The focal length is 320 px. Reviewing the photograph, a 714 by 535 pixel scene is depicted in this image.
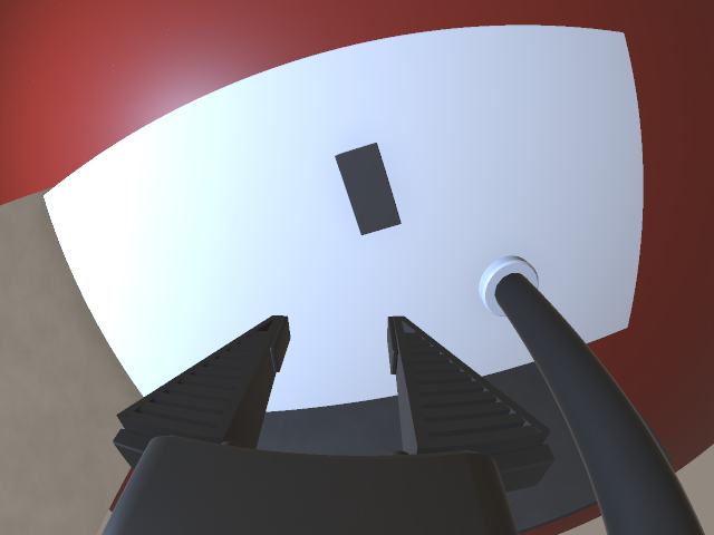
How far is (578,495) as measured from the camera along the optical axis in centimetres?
35.4

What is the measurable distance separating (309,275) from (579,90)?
46.3 cm

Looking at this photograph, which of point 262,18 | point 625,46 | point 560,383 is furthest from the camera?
point 262,18

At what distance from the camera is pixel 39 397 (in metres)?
0.311

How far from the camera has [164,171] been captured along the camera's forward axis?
0.380 m

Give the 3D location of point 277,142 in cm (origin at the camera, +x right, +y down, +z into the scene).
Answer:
(-9.8, -15.4, 36.8)

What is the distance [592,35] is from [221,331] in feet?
2.390

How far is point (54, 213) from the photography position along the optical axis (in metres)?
0.402

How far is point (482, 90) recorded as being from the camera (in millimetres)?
334

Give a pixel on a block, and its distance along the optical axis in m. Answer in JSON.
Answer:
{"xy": [368, 188], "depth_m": 0.348}

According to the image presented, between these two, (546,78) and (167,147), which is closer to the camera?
(546,78)

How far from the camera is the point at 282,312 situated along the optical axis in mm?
462

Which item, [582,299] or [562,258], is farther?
[582,299]

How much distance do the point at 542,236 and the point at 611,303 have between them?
0.731ft

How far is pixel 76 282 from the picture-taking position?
1.498ft

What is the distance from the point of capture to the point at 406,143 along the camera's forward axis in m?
0.366

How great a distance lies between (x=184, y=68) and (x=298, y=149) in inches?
34.61

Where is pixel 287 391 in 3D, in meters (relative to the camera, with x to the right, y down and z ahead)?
(-0.122, 0.218, 0.526)
